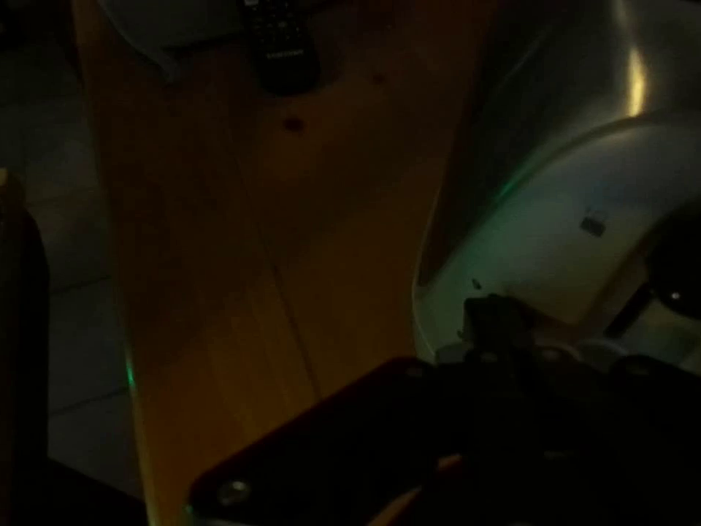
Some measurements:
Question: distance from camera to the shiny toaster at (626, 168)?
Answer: 12.4 cm

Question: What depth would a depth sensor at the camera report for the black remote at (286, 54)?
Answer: 37.8 cm

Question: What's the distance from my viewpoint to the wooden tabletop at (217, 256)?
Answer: 31.4 cm

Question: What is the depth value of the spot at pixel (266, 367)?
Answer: 27.6 cm

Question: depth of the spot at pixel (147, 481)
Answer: 24.9 cm

